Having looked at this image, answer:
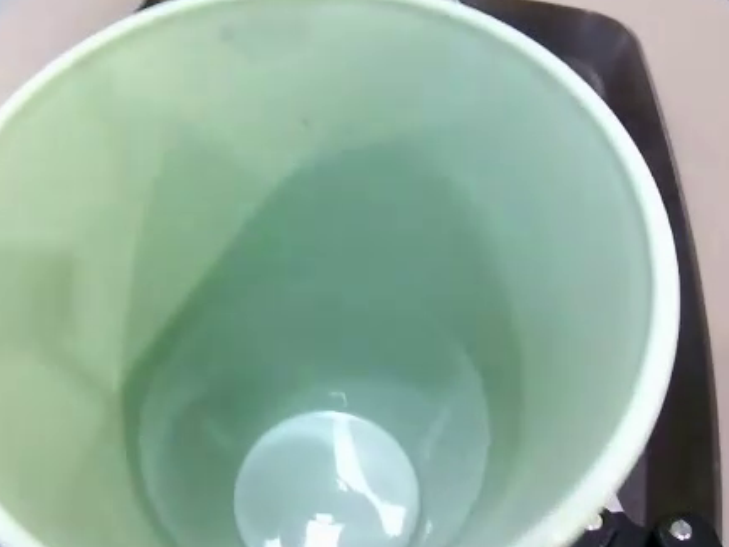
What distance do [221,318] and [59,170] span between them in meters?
0.058

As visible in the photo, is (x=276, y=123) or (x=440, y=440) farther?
(x=440, y=440)

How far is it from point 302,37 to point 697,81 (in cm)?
31.0

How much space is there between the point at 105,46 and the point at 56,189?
0.085ft

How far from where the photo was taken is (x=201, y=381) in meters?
0.145

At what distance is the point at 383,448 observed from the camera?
0.568 feet

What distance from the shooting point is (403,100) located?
0.361 feet

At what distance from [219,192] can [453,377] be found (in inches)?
2.85

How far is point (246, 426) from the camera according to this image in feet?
0.543

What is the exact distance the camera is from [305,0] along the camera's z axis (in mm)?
102

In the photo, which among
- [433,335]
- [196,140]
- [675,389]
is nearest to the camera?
[196,140]

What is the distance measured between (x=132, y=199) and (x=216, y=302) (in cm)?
3.7

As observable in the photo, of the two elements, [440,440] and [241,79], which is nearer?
[241,79]

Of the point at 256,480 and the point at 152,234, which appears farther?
the point at 256,480

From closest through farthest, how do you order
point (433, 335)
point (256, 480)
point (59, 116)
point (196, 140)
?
point (59, 116) → point (196, 140) → point (433, 335) → point (256, 480)

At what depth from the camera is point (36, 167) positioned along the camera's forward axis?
89 mm

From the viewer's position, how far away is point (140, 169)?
10.8 centimetres

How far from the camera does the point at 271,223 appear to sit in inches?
5.18

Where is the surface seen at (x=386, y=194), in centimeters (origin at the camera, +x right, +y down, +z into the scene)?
(0.5, -1.6, 12.6)

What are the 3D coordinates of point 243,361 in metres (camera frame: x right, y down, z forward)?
(-0.031, 0.023, 0.154)

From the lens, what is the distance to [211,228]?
12.5cm

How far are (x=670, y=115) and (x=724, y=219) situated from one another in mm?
71

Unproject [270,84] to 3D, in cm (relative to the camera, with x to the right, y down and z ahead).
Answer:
(-1.8, -3.6, 11.1)
